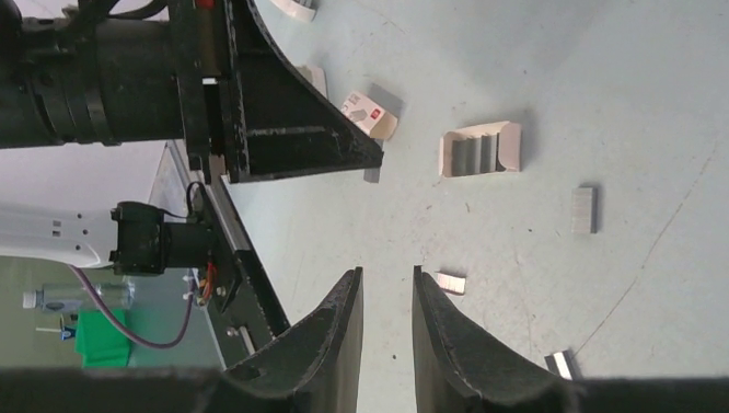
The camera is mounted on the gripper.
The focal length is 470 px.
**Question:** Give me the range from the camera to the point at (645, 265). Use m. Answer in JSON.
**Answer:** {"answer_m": 0.238}

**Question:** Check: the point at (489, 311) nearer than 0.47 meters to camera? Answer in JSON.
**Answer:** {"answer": true}

